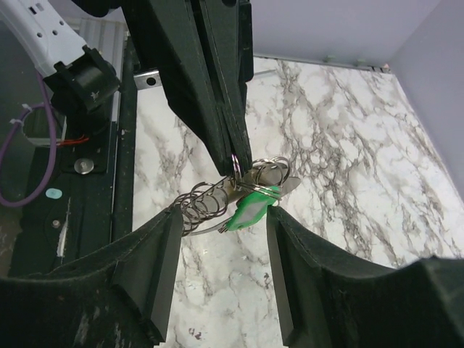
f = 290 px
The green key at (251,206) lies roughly 1.5 cm from the fingertips.
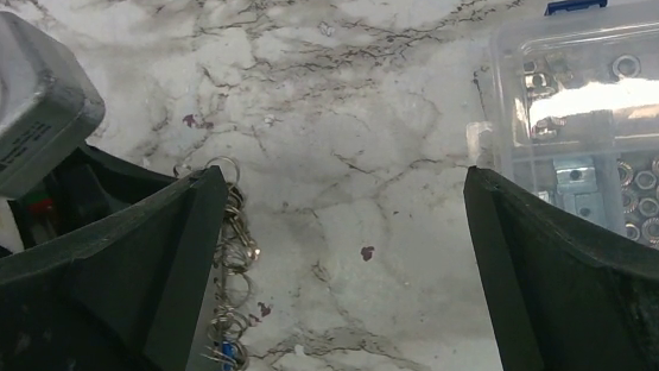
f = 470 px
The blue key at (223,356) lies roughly 21.8 cm from the fingertips.
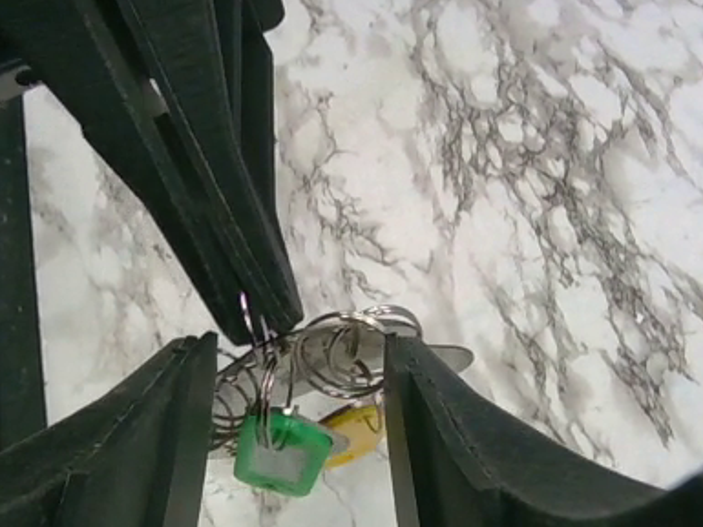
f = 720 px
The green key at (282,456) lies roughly 2.8 cm from the fingertips.
